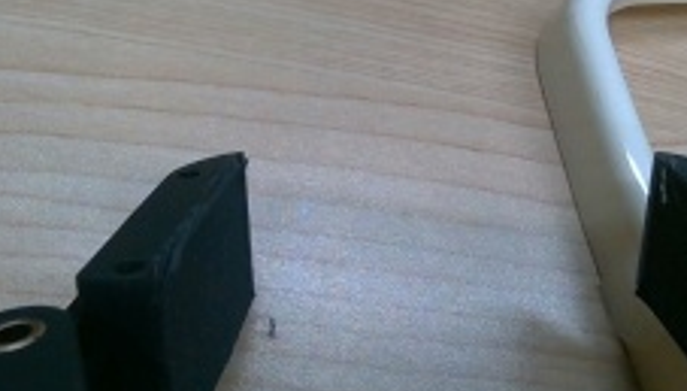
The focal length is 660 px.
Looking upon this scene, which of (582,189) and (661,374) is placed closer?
(661,374)

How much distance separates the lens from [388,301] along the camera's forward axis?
11.3 centimetres

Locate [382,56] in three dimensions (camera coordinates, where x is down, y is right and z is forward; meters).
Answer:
(-0.030, 0.009, 0.141)

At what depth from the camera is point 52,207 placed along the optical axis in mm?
115

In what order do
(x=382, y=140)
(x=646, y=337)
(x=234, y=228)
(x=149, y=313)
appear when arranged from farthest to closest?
(x=382, y=140) → (x=646, y=337) → (x=234, y=228) → (x=149, y=313)

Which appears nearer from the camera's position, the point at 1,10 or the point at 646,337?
the point at 646,337

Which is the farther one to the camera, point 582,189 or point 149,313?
point 582,189

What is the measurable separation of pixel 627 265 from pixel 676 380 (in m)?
0.02

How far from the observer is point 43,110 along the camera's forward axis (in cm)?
12.5

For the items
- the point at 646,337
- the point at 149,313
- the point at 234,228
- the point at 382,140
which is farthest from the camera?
the point at 382,140

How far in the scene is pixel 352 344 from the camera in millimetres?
108

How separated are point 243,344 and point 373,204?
0.03 meters

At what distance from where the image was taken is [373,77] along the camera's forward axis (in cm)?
13.8

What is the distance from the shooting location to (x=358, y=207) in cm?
12.2

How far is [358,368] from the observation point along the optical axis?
0.349 ft

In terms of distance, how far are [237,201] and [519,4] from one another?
9.9 cm

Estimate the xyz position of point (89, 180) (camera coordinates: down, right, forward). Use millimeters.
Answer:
(-3, -45, 118)

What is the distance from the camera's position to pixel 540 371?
109 mm

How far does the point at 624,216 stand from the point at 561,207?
0.01 metres

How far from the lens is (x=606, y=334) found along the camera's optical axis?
0.11 meters

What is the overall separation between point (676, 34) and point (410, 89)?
0.07 m

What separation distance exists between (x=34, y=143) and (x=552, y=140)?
100mm

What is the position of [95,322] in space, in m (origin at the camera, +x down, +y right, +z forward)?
(0.013, -0.025, 0.067)
